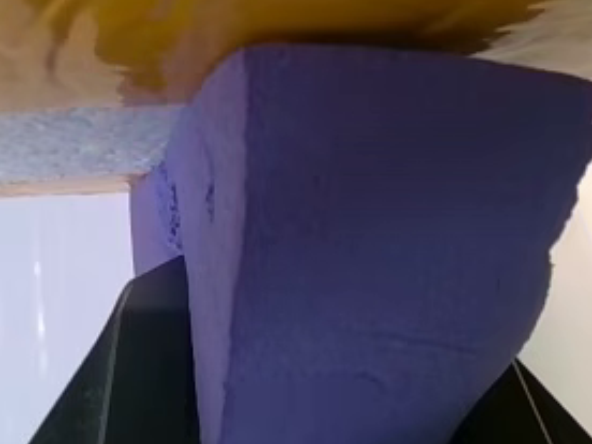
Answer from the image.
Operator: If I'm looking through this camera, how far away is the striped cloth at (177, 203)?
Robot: I can't tell, because I don't see any striped cloth.
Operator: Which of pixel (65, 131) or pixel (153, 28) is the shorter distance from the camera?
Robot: Pixel (153, 28)
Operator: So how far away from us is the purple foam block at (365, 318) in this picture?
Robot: About 0.061 m
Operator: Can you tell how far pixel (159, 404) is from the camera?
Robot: About 0.066 m
